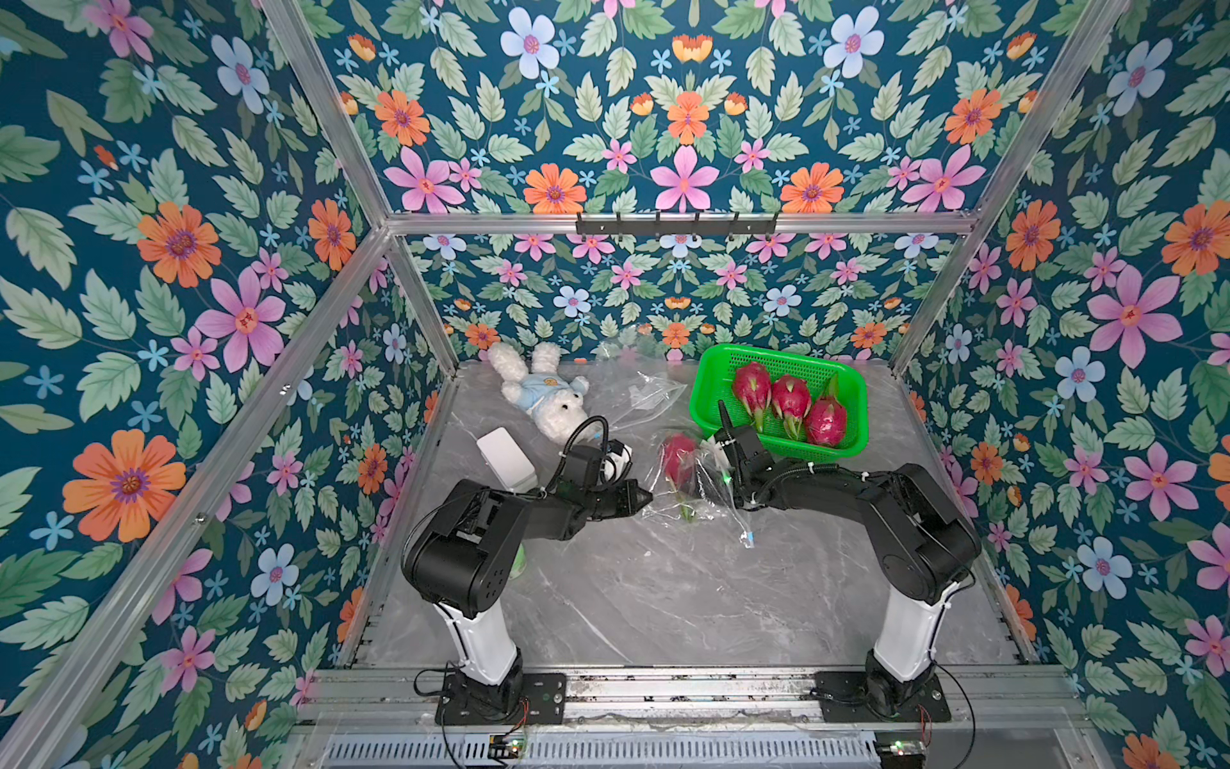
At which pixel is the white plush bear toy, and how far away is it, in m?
(538, 386), 1.054 m
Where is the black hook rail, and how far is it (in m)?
(618, 226), 0.927 m
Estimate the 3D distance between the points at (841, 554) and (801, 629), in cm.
17.1
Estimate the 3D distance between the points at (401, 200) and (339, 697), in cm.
89.5
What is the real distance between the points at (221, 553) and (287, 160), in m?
0.584
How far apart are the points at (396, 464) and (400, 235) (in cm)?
48.6
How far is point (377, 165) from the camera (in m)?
0.871
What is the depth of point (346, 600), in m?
0.866
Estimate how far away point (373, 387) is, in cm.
95.4
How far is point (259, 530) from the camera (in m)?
0.688
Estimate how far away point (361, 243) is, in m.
0.888
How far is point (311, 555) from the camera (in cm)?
78.6
